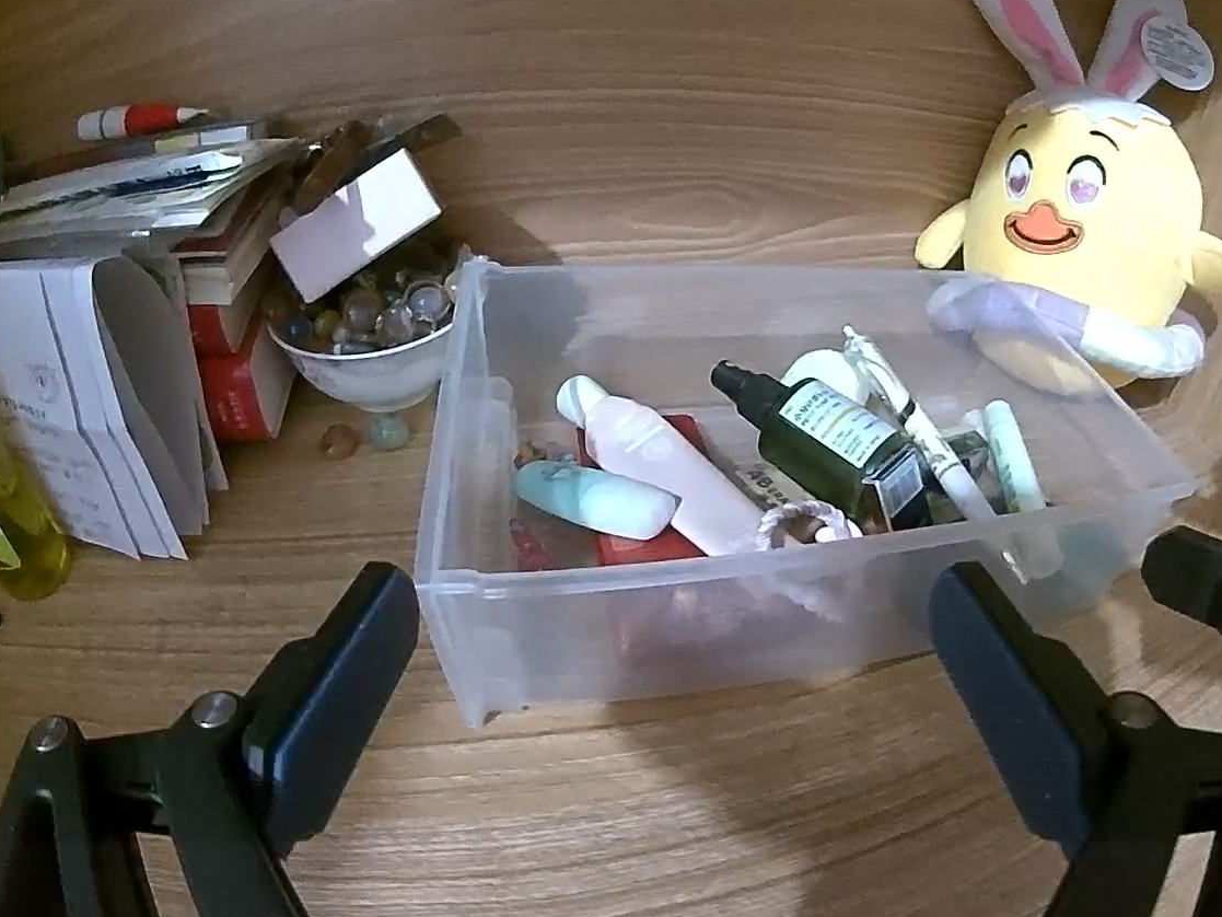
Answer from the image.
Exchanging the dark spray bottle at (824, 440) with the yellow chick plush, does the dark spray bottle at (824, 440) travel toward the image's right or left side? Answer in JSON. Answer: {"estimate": "right"}
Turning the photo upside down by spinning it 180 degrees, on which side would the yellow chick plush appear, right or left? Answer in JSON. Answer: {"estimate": "left"}
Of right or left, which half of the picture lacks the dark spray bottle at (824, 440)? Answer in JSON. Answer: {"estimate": "left"}
